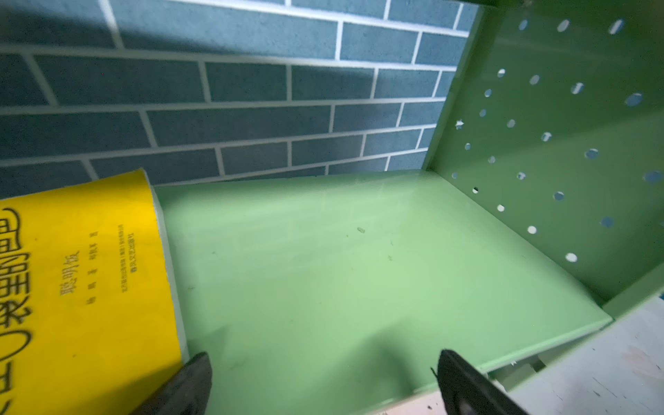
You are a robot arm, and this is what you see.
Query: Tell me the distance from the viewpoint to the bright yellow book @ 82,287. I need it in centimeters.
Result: 11.2 cm
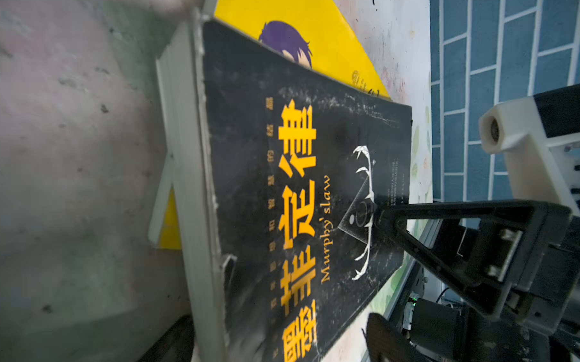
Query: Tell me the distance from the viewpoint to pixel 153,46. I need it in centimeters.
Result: 8.3 cm
